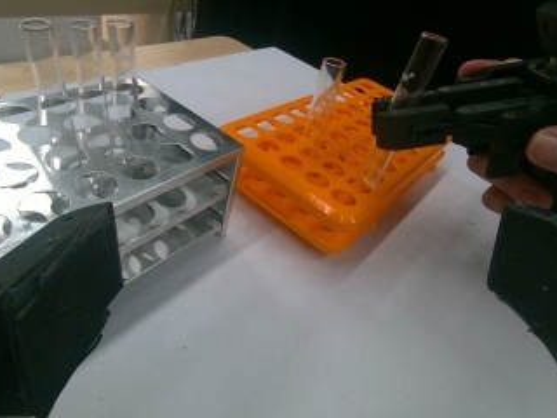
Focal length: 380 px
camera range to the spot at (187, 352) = 19.7cm
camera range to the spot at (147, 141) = 19.9cm
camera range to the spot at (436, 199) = 37.8cm
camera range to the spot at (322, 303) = 24.5cm
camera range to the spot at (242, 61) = 51.6cm
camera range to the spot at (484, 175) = 24.1cm
